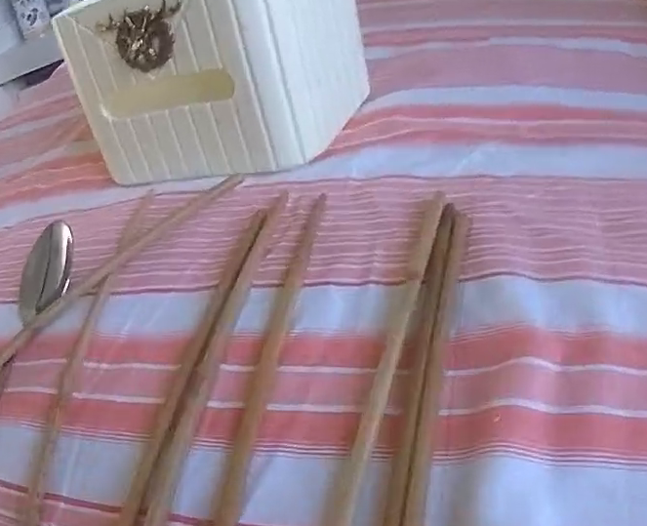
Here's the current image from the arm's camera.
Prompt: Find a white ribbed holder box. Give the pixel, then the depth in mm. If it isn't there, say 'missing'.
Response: column 225, row 62, 304 mm

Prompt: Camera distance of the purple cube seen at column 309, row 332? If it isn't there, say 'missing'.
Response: missing

